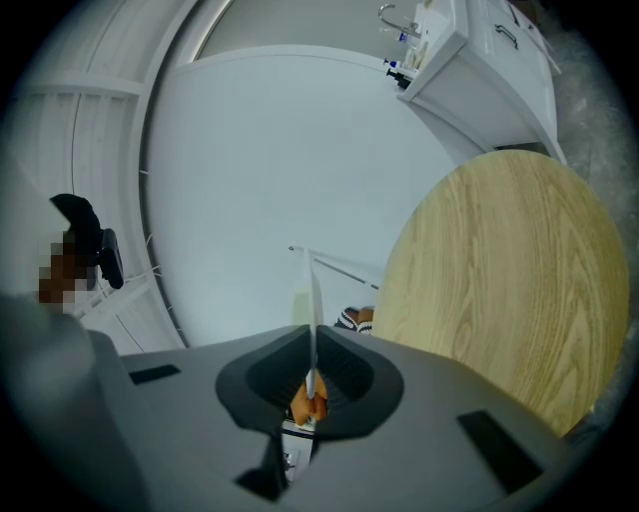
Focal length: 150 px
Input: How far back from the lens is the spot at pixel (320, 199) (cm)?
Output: 79.2 centimeters
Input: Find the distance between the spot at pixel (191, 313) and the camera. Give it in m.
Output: 1.501 meters
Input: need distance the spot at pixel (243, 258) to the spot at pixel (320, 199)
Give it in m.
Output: 0.692 meters
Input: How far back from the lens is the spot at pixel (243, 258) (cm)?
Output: 102.6 centimeters
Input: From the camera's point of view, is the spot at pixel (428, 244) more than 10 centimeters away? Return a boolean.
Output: True
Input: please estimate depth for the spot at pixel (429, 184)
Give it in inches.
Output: 26.4 inches
